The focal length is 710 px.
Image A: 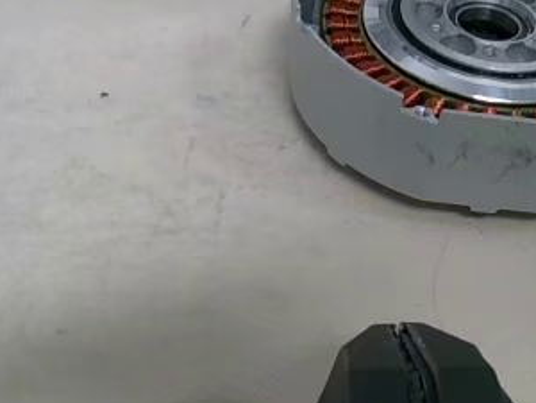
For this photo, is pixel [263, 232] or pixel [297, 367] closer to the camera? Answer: Pixel [297, 367]
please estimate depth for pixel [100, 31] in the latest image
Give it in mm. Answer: 201 millimetres
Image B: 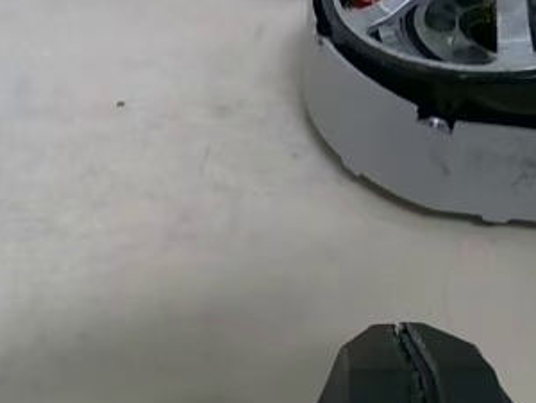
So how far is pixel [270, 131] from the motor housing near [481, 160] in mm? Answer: 57 millimetres
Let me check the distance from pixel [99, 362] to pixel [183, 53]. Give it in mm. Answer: 101 millimetres
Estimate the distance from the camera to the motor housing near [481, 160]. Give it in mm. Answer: 140 millimetres
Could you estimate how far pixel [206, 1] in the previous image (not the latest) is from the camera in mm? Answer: 213 millimetres
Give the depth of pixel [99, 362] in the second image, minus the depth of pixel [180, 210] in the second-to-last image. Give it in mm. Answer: -23 millimetres
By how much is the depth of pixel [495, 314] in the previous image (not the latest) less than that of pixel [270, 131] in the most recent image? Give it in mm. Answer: 44 millimetres
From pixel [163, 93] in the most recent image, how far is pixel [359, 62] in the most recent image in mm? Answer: 62 millimetres
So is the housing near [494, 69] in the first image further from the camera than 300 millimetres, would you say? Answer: No
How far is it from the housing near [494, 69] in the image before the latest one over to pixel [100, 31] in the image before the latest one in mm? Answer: 106 millimetres
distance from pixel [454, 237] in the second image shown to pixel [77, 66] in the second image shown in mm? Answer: 110 millimetres
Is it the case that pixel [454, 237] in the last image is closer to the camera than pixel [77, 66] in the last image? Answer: Yes
